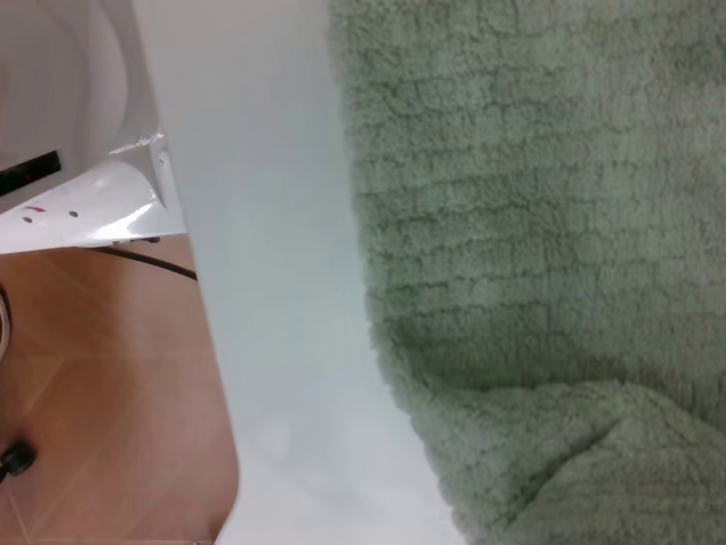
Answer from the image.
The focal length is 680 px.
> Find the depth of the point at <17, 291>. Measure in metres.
1.077 m
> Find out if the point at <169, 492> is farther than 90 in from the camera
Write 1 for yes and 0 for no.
0
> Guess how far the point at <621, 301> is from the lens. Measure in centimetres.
18.4 cm
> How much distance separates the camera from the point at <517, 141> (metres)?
0.175 m
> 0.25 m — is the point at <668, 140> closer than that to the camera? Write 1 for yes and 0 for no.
1
